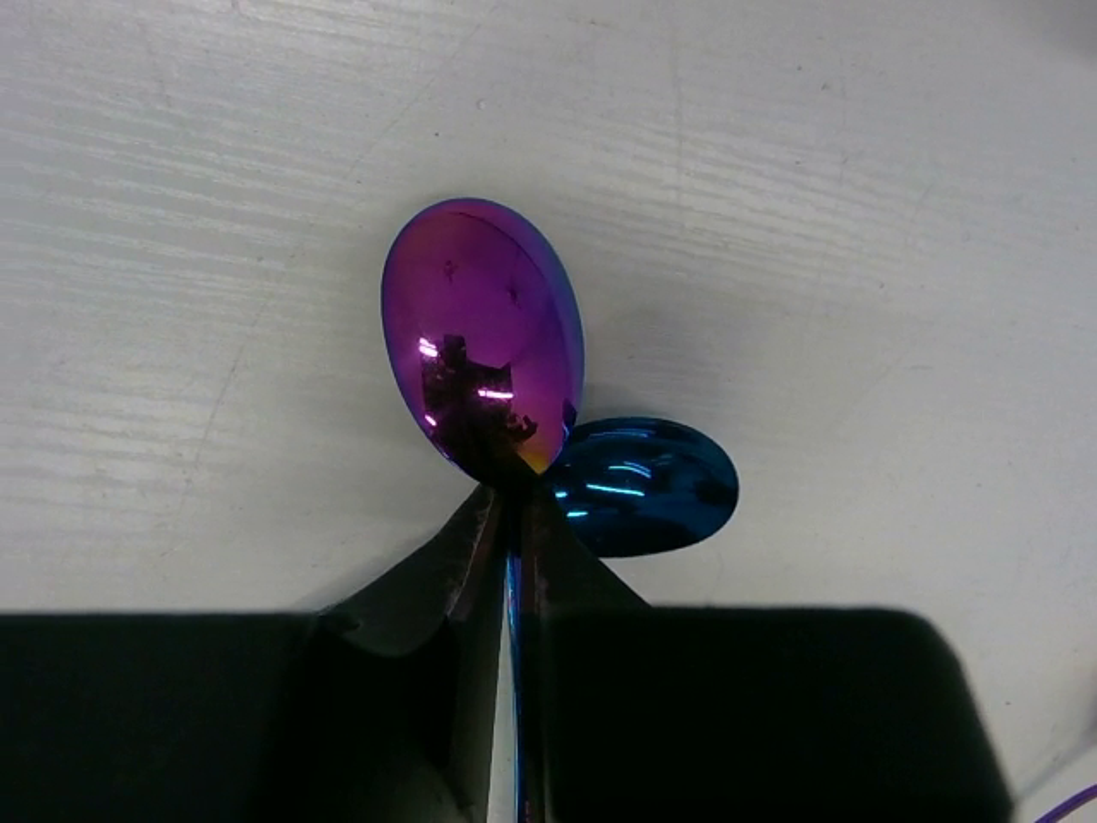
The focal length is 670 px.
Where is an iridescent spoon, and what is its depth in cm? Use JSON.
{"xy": [641, 484], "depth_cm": 13.7}
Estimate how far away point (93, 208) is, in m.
0.12
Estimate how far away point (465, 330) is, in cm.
12.3
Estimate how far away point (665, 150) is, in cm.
13.3
